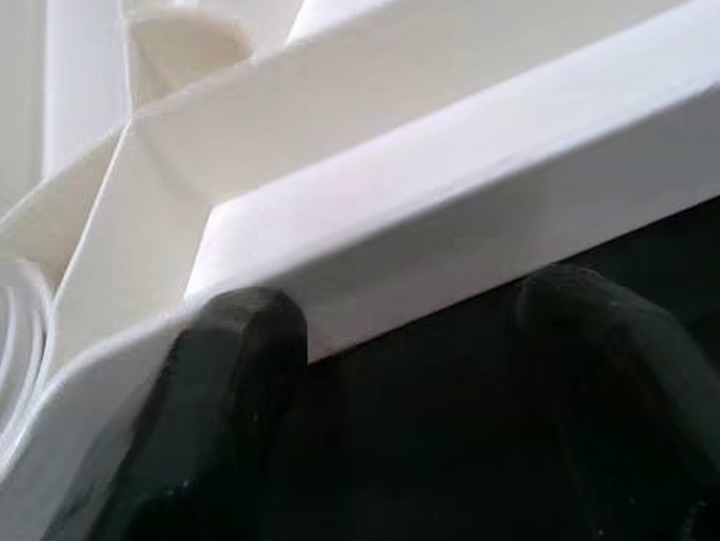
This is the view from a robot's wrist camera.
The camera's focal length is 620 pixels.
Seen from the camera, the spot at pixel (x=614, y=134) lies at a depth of 3.7 inches.
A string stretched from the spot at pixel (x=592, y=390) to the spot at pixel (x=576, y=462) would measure 0.5 inches.
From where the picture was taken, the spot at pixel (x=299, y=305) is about 4.2 inches away.
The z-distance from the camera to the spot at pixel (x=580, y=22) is 5.3 inches.
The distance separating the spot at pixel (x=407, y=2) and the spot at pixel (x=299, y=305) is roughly 2.6 inches.
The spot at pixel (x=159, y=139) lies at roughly 5.5 inches from the camera.
